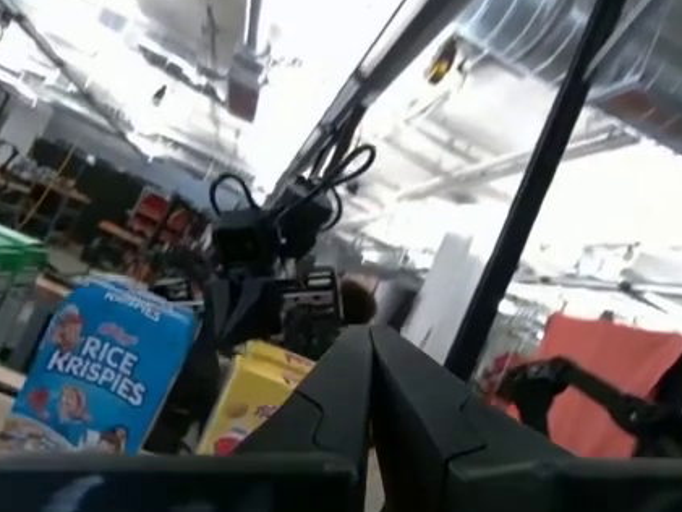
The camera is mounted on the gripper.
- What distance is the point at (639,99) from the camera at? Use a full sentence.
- The distance from the camera to the point at (639,99) is 2.80 metres.
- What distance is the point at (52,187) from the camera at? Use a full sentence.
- The distance from the camera to the point at (52,187) is 5.23 metres.
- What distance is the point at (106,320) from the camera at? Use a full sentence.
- The distance from the camera to the point at (106,320) is 0.29 metres.
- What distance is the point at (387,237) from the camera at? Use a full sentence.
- The distance from the camera to the point at (387,237) is 5.41 metres.
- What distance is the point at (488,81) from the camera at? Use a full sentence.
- The distance from the camera to the point at (488,81) is 3.65 metres.
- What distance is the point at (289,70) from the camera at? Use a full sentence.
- The distance from the camera to the point at (289,70) is 4.54 metres.
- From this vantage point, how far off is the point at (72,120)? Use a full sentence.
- The distance between the lens and the point at (72,120) is 5.23 metres.
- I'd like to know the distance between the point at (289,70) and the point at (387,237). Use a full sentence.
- The actual distance between the point at (289,70) and the point at (387,237) is close to 1.90 metres.
